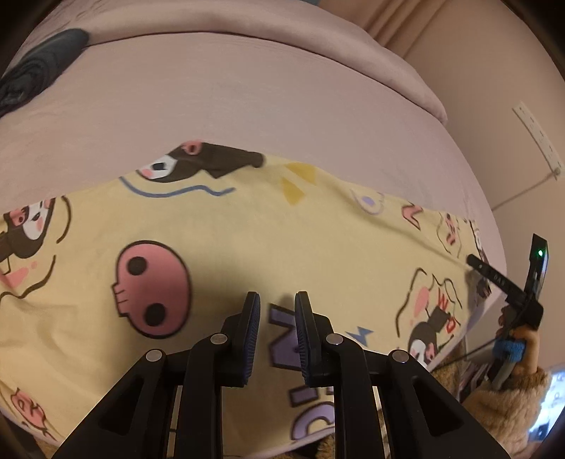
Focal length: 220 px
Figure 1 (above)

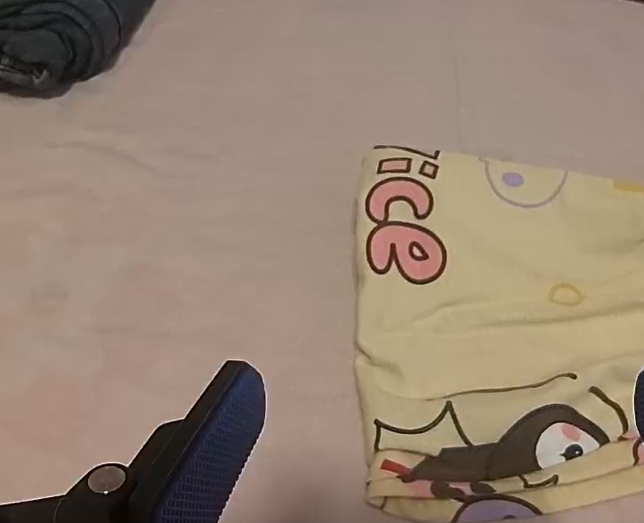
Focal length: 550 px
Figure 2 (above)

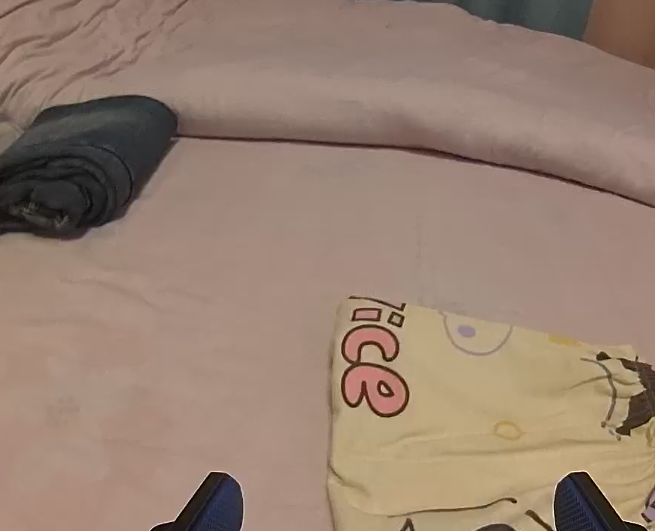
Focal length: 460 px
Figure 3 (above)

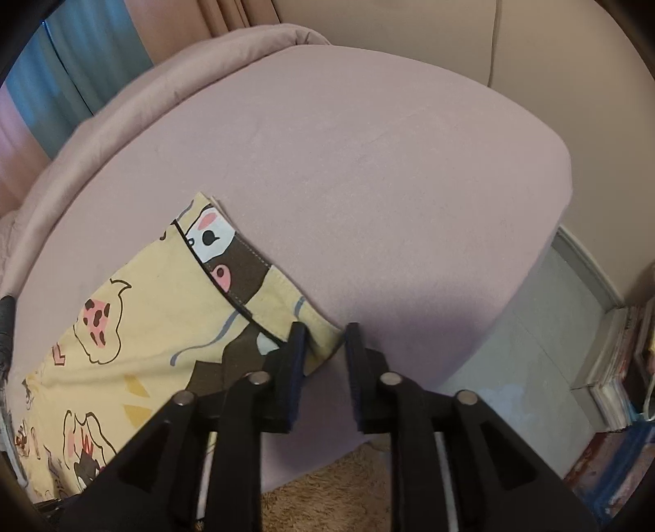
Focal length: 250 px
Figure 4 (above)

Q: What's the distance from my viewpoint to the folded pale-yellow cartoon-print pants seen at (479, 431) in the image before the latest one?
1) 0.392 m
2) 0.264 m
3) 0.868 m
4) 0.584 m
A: 2) 0.264 m
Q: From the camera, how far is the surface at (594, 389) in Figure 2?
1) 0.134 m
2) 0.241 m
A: 2) 0.241 m
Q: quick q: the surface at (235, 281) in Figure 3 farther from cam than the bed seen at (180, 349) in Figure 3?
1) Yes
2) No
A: 1) Yes
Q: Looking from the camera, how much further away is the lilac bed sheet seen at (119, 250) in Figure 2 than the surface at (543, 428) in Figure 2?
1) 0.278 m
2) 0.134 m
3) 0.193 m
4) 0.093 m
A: 4) 0.093 m
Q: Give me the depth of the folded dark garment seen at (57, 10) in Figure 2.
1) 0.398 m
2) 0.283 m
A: 1) 0.398 m
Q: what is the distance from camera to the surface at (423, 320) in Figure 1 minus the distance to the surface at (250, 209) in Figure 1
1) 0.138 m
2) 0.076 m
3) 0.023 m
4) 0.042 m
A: 3) 0.023 m
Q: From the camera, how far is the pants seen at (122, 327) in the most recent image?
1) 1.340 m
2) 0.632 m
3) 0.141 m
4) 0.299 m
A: 3) 0.141 m
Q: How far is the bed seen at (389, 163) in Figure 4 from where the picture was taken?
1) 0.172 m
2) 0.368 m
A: 1) 0.172 m
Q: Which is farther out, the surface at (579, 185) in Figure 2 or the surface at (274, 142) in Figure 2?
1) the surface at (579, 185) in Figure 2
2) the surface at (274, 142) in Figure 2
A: 2) the surface at (274, 142) in Figure 2
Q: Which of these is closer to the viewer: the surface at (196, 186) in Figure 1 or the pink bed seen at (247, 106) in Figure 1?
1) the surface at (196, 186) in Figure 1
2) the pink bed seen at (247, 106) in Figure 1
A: 1) the surface at (196, 186) in Figure 1
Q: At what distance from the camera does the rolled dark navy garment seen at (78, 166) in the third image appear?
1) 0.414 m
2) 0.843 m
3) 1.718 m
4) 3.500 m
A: 1) 0.414 m
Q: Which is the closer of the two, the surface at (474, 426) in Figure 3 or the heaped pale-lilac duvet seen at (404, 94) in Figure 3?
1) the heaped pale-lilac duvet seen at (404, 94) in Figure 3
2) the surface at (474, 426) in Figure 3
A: 2) the surface at (474, 426) in Figure 3
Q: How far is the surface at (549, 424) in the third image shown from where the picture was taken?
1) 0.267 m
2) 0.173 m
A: 1) 0.267 m
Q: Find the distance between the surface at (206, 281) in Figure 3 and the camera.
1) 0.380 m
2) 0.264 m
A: 1) 0.380 m
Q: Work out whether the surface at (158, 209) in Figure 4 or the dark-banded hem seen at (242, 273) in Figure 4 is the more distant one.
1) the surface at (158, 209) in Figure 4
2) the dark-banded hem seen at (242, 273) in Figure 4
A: 1) the surface at (158, 209) in Figure 4
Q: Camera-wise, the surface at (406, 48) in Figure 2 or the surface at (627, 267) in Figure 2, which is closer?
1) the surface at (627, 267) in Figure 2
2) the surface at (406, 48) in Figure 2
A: 1) the surface at (627, 267) in Figure 2
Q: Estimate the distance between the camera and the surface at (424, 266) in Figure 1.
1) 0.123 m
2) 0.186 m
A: 2) 0.186 m
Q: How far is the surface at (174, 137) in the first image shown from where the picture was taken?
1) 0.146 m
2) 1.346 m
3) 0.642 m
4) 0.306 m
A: 1) 0.146 m
